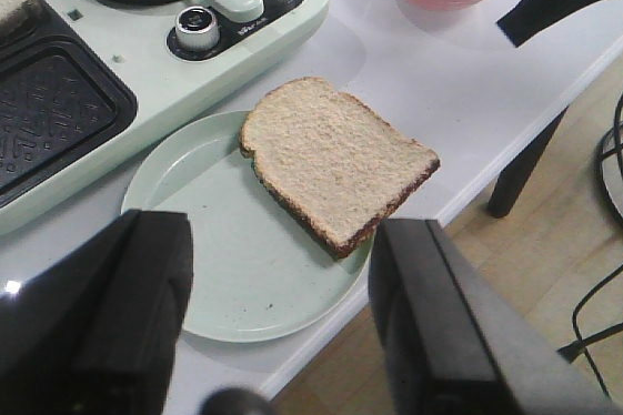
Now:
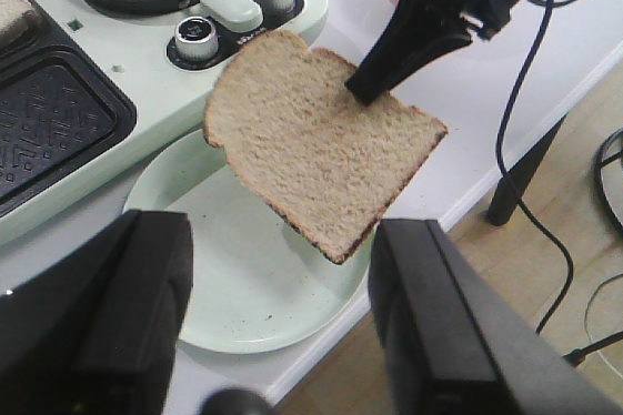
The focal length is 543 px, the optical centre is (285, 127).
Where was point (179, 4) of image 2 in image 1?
out of view
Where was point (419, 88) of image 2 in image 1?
[420, 79]
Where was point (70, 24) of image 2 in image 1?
[70, 14]
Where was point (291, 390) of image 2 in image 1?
[291, 380]
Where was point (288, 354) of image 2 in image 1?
[288, 343]
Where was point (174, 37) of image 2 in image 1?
[175, 27]
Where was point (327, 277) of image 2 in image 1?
[328, 267]
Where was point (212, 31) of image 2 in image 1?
[213, 21]
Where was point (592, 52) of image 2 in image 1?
[595, 43]
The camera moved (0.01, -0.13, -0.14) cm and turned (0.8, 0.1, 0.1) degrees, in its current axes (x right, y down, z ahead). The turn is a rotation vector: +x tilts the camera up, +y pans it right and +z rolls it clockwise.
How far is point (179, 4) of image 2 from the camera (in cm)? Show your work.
Match in image 1: out of view, so can't triangulate
Depth: about 47.0 cm
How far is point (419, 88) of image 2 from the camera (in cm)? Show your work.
Match in image 1: (420, 79)
Lens distortion: small
Corrected for the turn = (420, 79) rotated by (-0.8, -0.1, -0.1) degrees = (419, 86)
Parallax in y = 86 - 88 = -2 px, too small to triangulate
Depth: about 50.3 cm
